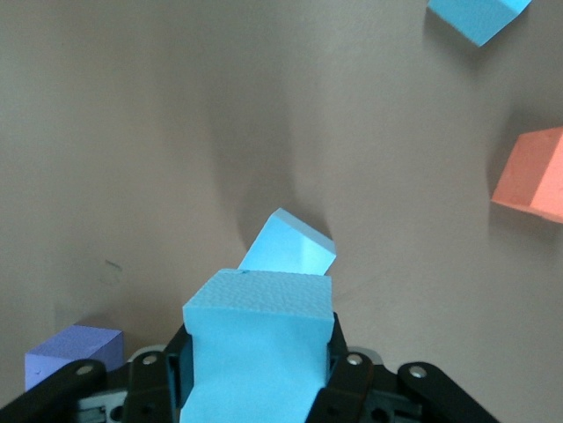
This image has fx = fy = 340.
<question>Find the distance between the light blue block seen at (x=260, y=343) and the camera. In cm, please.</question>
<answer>Roughly 13 cm.</answer>
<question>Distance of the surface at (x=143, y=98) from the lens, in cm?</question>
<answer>That's 33 cm.</answer>
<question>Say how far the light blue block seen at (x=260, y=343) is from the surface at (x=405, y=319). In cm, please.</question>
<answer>I get 24 cm.</answer>
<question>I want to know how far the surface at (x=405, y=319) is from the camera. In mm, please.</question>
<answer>I'd say 327 mm.</answer>
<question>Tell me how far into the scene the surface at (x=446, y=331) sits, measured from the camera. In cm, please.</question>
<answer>I'd say 32 cm.</answer>
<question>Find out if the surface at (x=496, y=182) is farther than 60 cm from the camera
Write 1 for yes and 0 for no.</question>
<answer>0</answer>
